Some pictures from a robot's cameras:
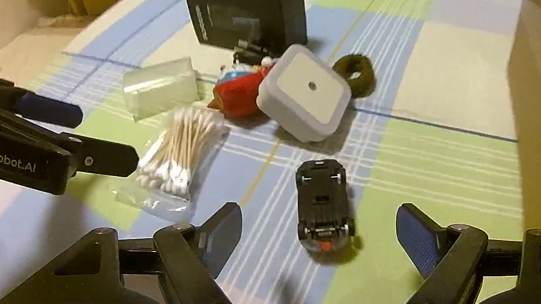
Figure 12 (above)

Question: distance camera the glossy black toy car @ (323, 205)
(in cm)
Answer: 21.2 cm.

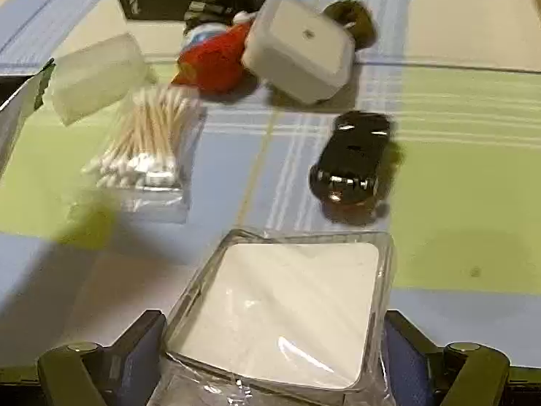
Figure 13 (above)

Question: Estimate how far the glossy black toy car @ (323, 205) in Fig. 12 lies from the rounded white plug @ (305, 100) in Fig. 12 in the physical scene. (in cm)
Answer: 8.2 cm.

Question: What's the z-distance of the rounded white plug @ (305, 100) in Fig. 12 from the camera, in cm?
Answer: 25.8 cm.

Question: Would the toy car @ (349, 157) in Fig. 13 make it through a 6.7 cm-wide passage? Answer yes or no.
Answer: Yes.

